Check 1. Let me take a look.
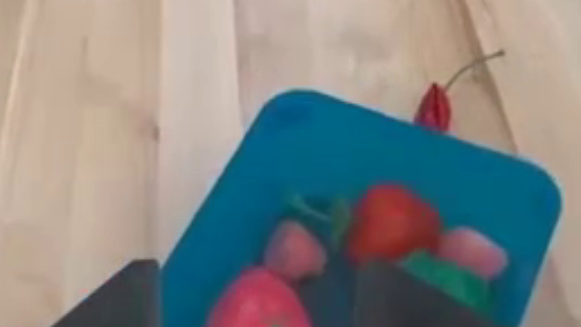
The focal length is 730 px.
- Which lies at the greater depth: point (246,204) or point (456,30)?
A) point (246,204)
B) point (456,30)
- B)
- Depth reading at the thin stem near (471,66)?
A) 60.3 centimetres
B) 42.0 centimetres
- B)
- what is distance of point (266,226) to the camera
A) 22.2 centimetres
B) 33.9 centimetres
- B)
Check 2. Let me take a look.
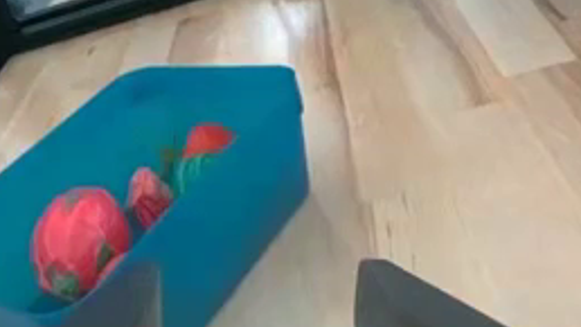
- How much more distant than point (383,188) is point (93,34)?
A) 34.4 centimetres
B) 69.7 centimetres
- A)
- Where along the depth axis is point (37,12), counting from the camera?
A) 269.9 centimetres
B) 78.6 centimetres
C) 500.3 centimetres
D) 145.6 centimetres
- B)
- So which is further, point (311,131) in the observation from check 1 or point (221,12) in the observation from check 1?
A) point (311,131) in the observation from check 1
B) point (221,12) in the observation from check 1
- B)
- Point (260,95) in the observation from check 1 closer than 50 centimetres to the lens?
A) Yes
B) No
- A)
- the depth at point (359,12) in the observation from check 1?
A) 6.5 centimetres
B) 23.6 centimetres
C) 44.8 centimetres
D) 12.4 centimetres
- C)
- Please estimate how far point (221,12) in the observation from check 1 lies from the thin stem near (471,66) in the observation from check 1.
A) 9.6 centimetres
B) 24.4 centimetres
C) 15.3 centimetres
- C)
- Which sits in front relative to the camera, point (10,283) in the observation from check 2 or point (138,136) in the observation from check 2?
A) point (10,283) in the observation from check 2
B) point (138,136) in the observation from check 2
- A)
